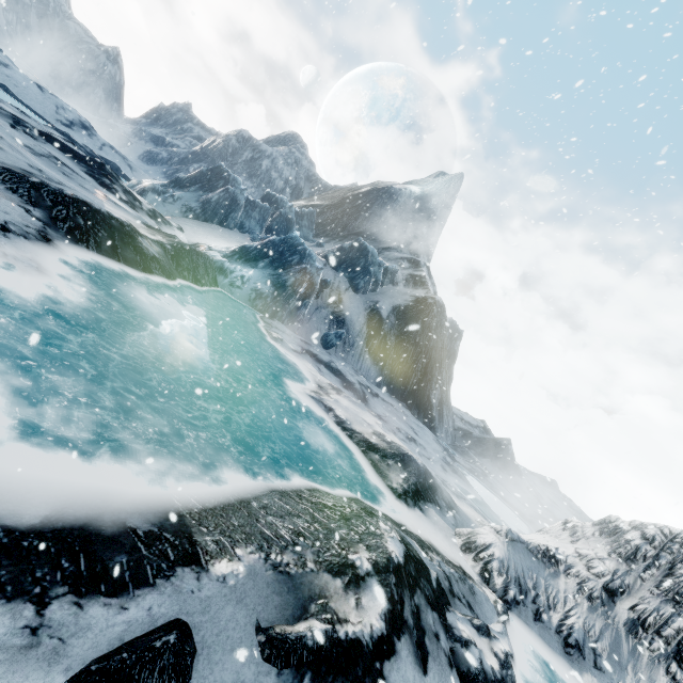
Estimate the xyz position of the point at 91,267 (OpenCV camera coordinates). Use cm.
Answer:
(-686, -203, 936)

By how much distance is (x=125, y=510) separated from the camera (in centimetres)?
363

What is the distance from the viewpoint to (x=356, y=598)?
13.1 ft

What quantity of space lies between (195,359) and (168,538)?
20.6 feet

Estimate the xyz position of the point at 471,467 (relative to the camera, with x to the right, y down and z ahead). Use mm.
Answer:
(9694, 9455, 25531)

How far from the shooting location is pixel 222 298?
19.1 metres

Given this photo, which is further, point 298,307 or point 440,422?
point 440,422

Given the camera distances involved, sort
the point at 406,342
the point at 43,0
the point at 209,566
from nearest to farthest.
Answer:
the point at 209,566
the point at 406,342
the point at 43,0

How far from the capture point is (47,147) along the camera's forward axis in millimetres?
17078

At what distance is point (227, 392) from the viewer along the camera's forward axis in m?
8.68

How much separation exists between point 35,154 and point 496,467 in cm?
4136

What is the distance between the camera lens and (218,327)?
13.6 m

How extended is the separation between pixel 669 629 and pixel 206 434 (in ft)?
41.0

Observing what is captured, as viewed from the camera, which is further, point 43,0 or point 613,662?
point 43,0

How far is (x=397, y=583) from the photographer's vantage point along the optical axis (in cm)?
450

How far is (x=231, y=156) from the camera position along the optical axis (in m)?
72.6

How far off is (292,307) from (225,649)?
2245cm

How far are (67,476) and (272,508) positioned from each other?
256cm

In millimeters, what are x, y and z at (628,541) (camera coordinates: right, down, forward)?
(8777, 6129, 10461)

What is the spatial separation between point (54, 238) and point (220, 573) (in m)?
9.58

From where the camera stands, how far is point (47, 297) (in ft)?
21.3

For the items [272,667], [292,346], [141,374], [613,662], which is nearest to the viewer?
[272,667]
